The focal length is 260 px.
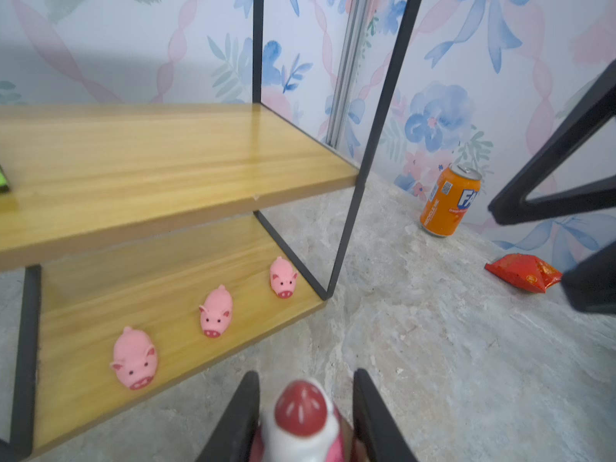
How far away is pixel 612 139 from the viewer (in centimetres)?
41.7

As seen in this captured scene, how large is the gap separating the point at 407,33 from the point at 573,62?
46.6cm

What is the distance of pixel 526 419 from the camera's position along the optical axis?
0.27m

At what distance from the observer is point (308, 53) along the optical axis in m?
0.65

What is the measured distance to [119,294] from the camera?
0.29 m

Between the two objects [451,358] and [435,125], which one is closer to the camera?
[451,358]

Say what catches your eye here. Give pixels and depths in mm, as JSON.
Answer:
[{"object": "red packet", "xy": [524, 272], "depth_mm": 410}]

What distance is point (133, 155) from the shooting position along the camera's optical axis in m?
0.19

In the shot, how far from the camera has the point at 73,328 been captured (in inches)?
9.87

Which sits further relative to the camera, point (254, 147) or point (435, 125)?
point (435, 125)

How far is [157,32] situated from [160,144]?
0.37 metres

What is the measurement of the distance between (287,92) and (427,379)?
637 millimetres

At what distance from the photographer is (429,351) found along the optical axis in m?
0.31

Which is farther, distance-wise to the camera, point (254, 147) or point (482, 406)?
point (482, 406)

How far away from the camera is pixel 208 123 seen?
0.859 feet

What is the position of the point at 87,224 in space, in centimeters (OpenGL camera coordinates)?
(-11.1, 0.3, -12.9)

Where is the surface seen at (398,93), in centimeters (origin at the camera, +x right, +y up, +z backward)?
(22.5, 31.9, -65.5)

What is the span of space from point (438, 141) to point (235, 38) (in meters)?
0.49
